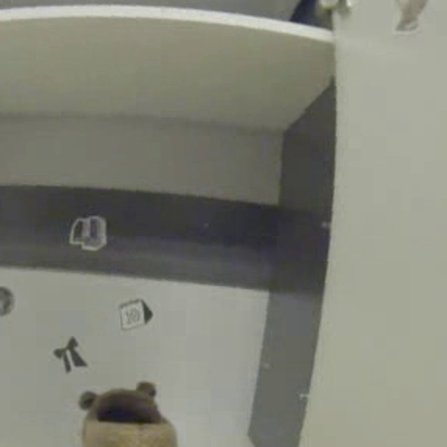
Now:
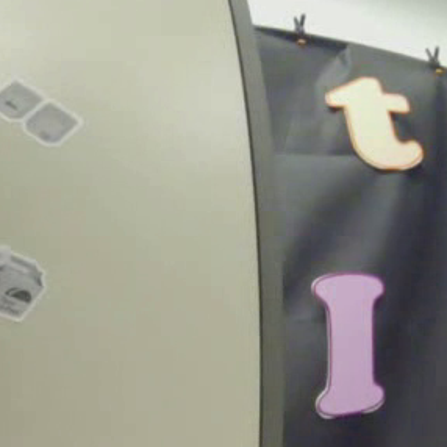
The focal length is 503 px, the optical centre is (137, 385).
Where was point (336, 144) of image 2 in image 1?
hidden
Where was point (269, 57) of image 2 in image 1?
hidden
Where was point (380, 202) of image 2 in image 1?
hidden
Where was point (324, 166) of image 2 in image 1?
hidden
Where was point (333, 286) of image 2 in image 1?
hidden
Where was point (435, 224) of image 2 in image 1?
out of view
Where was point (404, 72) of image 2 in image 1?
out of view
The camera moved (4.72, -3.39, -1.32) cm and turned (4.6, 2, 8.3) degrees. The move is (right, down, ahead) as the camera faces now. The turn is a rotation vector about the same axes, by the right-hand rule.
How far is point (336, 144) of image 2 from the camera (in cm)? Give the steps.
Match in image 1: hidden, so can't triangulate
Depth by eye ≈ 98.0 cm
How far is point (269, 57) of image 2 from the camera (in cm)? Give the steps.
Match in image 1: hidden, so can't triangulate
Depth by eye ≈ 96.2 cm
